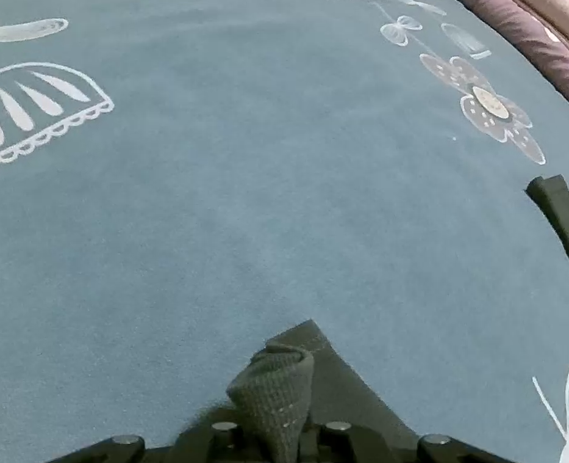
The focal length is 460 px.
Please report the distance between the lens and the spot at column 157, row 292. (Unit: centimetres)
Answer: 17.1 cm
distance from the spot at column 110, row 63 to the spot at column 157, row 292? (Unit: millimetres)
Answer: 163 mm
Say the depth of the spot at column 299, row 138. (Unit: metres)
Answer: 0.265 m
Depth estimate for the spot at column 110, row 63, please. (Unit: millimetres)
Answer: 253 mm
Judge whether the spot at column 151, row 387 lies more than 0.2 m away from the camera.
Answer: no
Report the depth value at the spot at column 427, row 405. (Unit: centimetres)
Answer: 18.2 cm
